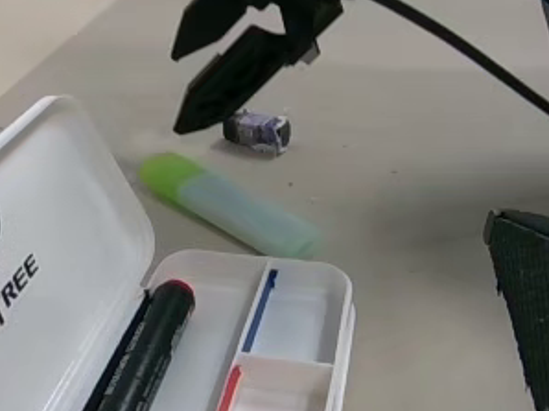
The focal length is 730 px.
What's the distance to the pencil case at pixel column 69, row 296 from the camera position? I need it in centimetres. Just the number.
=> 27.3
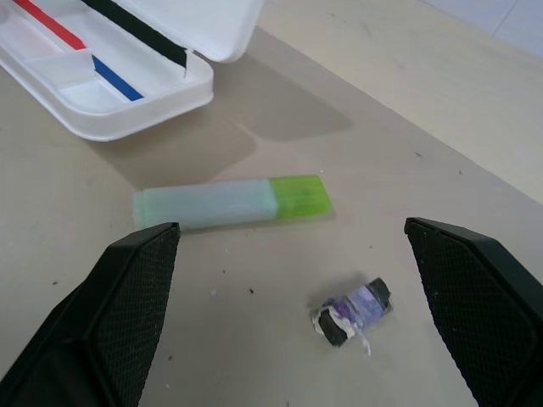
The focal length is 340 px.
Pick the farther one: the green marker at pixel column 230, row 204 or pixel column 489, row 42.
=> pixel column 489, row 42
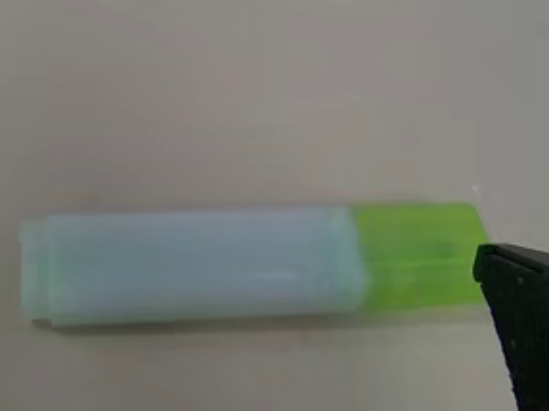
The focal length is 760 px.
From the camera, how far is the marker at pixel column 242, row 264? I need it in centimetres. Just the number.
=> 16.7
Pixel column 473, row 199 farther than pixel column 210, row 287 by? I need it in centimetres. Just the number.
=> 5.2
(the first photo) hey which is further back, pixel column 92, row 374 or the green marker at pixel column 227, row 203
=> green marker at pixel column 227, row 203
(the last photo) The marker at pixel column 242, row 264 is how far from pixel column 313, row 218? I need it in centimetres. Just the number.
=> 2.2
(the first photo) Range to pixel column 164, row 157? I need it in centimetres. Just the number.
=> 40.6
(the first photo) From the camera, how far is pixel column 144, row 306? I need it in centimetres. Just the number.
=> 29.7
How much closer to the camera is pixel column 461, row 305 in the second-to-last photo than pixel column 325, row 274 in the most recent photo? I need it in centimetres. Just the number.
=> 9.6
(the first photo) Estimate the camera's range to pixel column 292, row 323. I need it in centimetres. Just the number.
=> 29.8
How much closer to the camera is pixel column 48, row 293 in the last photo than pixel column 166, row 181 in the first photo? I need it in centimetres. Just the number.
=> 23.2
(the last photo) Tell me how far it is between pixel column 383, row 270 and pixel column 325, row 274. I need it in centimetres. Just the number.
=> 1.3
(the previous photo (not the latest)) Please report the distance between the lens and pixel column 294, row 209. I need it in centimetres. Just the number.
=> 19.1
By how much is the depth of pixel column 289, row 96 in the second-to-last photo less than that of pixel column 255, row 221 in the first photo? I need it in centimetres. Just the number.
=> 7.4
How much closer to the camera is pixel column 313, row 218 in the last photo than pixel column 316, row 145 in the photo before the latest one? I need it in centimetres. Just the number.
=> 7.1
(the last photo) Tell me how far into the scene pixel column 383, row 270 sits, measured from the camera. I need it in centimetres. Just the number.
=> 17.3
